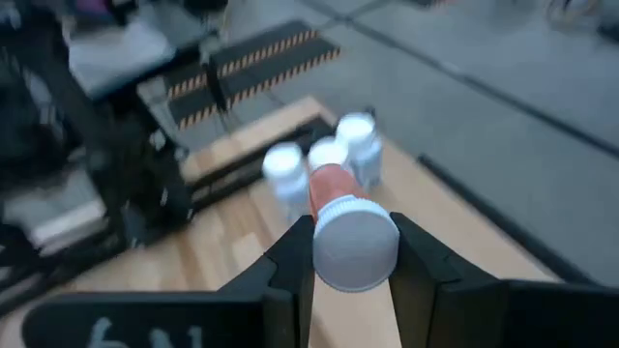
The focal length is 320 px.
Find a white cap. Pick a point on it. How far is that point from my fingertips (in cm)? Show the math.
Where the fingertips would meet: at (344, 229), depth ≈ 10.9 cm
White cap: at (358, 233), depth ≈ 8.7 cm
Ahead = object depth - fingertip depth = 8.7 - 10.9 = -2.2 cm
Right of the fingertips ≈ 0.2 cm
Down from the fingertips ≈ -0.3 cm
Total distance = √(ahead² + right² + down²) = √((-2.2)² + 0.2² + (-0.3)²) = 2.2 cm
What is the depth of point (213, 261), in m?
0.530
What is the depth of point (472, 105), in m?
1.837
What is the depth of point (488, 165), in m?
1.541
